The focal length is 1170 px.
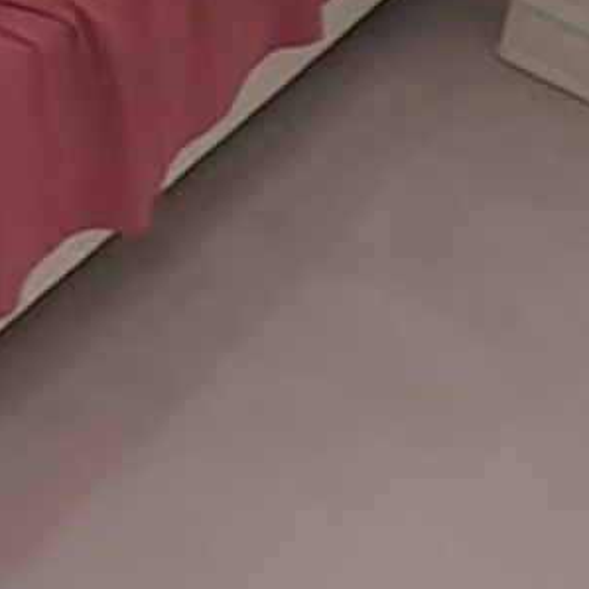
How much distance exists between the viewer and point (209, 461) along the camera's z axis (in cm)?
145.3

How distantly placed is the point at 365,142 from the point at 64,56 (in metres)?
0.72

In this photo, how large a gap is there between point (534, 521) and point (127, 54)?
0.70 meters

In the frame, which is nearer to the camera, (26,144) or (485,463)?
(26,144)

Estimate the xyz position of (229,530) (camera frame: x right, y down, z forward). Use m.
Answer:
(-0.079, 0.285, 1.422)

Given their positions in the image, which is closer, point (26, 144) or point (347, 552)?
point (26, 144)

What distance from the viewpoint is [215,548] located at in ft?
4.65

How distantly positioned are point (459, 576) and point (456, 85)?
0.76 meters

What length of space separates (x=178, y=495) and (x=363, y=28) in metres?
0.74

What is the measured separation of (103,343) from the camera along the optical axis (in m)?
1.47

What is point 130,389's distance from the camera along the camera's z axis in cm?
148.8

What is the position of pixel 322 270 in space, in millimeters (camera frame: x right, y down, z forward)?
(40, -34, 1697)

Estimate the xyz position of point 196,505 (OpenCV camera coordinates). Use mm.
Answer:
(-120, 257, 1433)

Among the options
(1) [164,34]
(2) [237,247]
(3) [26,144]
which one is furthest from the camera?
(2) [237,247]

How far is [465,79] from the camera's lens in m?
1.76

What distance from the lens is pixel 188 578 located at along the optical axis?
4.623ft

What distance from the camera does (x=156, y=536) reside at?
1.43m

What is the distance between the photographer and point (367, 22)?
1.72 metres

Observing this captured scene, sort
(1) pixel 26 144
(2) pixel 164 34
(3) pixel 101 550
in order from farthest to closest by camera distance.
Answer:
(3) pixel 101 550
(2) pixel 164 34
(1) pixel 26 144

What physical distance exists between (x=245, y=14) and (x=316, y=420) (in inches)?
19.69

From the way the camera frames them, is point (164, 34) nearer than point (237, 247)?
Yes

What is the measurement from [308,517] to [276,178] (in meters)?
0.51

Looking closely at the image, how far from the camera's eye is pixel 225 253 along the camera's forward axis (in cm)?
160.2
